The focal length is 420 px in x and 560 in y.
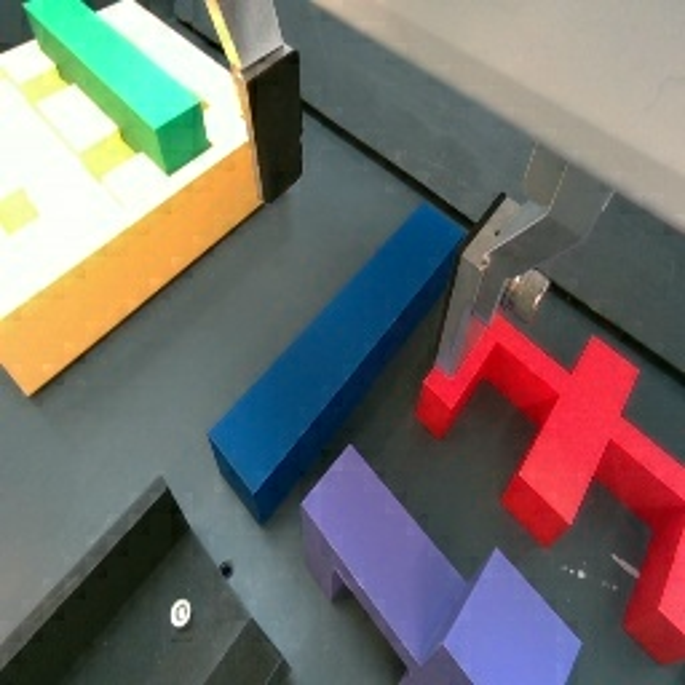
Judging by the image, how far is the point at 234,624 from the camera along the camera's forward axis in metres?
0.206

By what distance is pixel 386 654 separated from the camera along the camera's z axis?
20.8 centimetres

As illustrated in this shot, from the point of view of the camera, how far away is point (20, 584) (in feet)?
0.712

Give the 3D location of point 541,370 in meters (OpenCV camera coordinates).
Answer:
(0.126, 0.013, 0.254)

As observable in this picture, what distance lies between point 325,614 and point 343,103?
1.095ft

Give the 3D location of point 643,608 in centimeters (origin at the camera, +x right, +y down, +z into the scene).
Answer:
(15.3, 9.9, 20.5)

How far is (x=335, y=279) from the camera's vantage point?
32.3 centimetres

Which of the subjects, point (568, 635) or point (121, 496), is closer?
point (568, 635)

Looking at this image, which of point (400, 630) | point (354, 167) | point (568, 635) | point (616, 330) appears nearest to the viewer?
point (568, 635)

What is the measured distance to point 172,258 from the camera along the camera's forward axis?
30.5cm

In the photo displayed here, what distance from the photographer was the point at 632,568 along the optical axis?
230mm

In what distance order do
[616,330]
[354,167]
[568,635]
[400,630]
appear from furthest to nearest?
[354,167]
[616,330]
[400,630]
[568,635]

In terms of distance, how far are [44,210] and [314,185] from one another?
20.5cm

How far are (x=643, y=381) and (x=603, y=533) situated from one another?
0.330ft

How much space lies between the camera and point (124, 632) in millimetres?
203

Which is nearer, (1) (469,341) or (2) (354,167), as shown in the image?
(1) (469,341)

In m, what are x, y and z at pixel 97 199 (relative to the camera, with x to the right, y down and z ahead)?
(-0.159, -0.072, 0.278)

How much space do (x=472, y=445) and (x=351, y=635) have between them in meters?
0.112

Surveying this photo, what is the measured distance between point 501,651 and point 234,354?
0.214 metres

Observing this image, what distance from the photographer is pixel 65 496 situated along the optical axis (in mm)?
239

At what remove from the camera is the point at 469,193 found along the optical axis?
0.347m

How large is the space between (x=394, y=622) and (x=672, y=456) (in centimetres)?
22.3

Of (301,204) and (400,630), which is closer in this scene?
(400,630)
